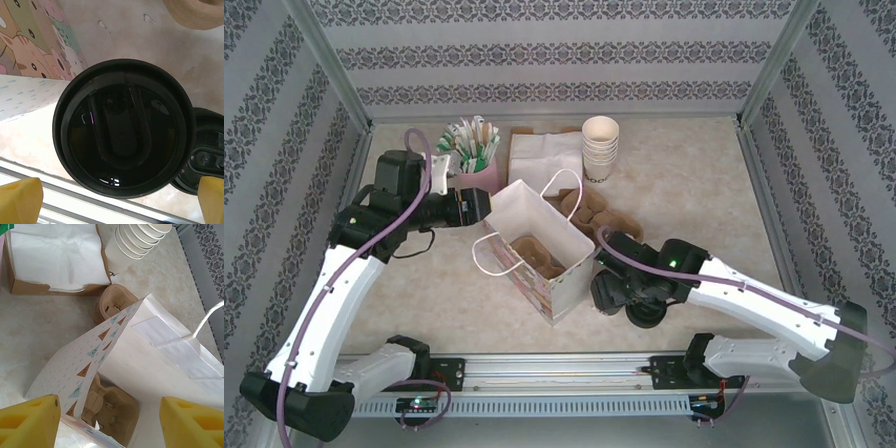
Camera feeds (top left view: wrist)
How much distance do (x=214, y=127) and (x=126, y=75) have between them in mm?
115

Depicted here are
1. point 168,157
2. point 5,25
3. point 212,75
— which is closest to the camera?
point 5,25

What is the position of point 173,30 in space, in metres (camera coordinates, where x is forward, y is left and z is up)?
(0.209, -0.068, 0.090)

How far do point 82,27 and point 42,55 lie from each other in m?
0.129

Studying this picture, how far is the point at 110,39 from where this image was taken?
21.9cm

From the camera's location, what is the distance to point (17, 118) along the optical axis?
0.793ft

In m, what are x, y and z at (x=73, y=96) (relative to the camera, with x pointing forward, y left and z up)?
(0.112, 0.022, 0.009)

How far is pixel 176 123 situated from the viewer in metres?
0.105

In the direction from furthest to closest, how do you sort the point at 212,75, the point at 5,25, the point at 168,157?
the point at 212,75 > the point at 168,157 > the point at 5,25

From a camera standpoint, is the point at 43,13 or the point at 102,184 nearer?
the point at 102,184

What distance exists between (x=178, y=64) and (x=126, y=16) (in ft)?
0.259

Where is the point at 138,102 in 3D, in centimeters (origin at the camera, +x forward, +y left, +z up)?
(10.3, -1.4, 0.5)

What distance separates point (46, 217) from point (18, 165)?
8.0cm

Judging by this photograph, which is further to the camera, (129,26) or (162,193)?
(162,193)

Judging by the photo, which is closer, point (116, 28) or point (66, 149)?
point (66, 149)

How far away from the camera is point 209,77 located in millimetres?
211

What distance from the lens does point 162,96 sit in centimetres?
10.2

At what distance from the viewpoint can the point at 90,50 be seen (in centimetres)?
22.3

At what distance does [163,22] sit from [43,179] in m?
0.240

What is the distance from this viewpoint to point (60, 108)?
4.35 inches

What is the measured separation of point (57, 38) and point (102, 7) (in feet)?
0.299

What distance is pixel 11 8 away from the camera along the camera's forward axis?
9.6cm

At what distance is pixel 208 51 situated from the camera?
0.208m
